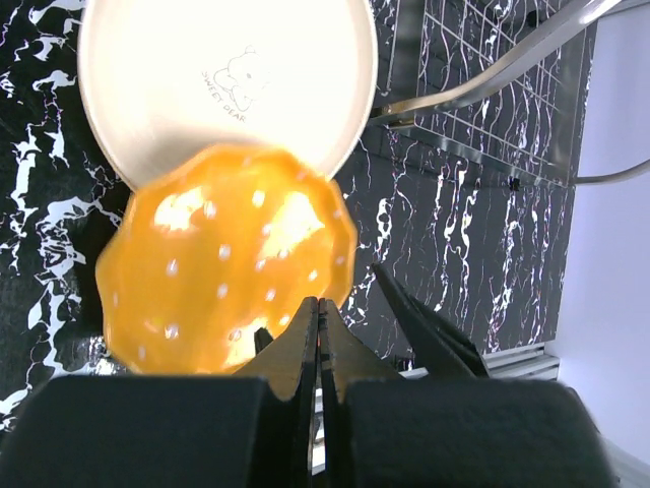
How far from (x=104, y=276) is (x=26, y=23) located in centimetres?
15.0

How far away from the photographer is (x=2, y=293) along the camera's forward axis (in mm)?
230

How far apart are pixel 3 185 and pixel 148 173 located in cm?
7.8

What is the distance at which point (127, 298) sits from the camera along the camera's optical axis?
0.825ft

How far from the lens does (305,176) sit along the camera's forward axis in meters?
0.297

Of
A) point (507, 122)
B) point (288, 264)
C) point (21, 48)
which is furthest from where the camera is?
point (507, 122)

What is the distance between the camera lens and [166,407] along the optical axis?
0.113ft

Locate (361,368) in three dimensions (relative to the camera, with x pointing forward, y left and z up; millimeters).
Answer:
(82, -7, -25)

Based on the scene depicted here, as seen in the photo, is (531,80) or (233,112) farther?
(531,80)

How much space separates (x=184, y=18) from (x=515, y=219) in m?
0.564

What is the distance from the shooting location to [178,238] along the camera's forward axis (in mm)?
265

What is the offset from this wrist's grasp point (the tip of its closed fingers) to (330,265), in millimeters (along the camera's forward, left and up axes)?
(191, -5, 4)

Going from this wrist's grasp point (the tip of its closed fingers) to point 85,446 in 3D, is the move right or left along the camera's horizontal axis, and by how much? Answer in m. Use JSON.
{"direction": "left", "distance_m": 0.017}

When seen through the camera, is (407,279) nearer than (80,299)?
No

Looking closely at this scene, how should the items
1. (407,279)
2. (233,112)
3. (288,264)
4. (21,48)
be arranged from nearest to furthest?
(21,48) < (233,112) < (288,264) < (407,279)

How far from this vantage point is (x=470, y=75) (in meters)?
0.517

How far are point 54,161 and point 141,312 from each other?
10.8 cm

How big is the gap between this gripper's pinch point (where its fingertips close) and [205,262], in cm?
15.9

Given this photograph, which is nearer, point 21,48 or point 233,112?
point 21,48

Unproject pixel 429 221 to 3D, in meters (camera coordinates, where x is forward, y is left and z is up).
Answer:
(0.490, -0.127, 0.033)

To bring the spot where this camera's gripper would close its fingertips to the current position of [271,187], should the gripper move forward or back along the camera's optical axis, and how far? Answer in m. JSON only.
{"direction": "forward", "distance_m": 0.142}

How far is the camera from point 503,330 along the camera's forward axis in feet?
2.146

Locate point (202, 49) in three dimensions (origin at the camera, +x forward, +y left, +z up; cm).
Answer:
(27.1, 8.6, 13.7)

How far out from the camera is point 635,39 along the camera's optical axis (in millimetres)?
759

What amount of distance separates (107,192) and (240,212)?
0.288ft

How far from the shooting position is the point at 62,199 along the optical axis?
0.802 ft

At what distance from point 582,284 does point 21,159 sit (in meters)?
0.907
